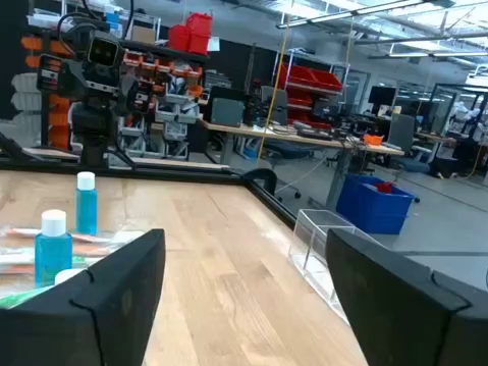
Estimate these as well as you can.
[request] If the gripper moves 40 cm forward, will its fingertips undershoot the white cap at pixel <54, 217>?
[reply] no
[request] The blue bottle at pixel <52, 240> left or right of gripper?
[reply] left
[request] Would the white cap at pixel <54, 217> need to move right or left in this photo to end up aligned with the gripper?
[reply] right
